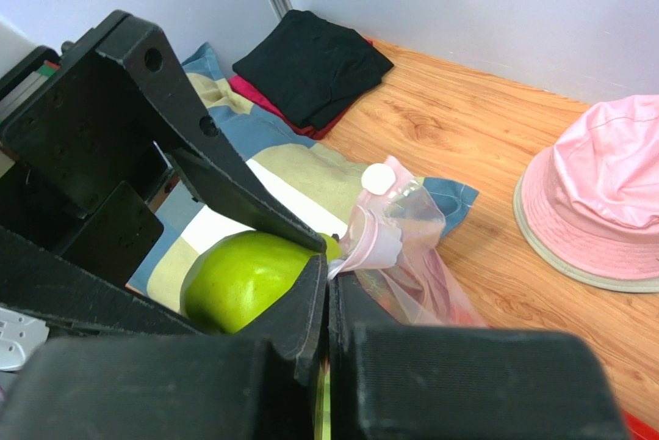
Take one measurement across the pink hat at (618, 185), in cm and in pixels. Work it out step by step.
True size ≈ 22.2 cm
Edge pixels: (618, 101), (618, 291)
Size in pixels = 291 - 101 = 190 px
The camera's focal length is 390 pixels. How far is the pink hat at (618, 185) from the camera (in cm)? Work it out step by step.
Distance = focal length * true size / size in pixels = 390 * 22.2 / 190 = 45.6 cm
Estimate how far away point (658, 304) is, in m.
0.453
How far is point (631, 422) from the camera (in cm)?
35.4
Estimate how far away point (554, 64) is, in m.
0.585
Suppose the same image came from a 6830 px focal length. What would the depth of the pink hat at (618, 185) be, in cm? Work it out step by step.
Distance = focal length * true size / size in pixels = 6830 * 22.2 / 190 = 798.0 cm
